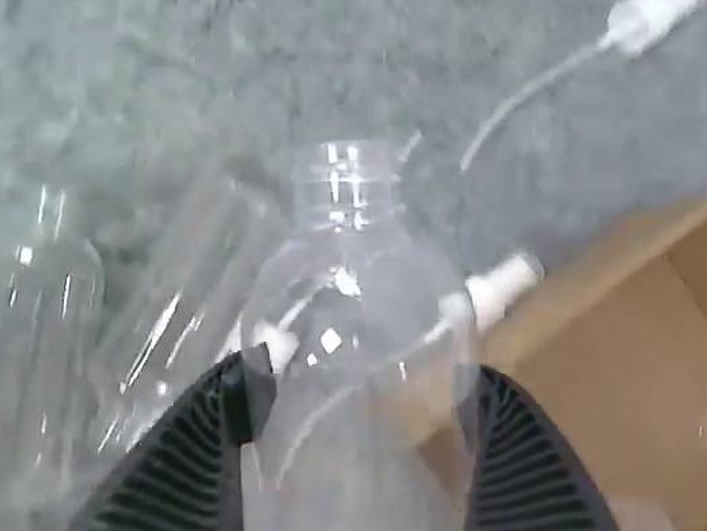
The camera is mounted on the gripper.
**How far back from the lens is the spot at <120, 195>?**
24.7cm.

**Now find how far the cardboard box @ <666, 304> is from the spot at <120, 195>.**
24.5cm.

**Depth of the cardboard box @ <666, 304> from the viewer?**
27.6cm.

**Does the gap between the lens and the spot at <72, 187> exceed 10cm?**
Yes.

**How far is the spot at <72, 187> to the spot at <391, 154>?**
13.1cm.

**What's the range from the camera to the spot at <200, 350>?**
24.7cm.

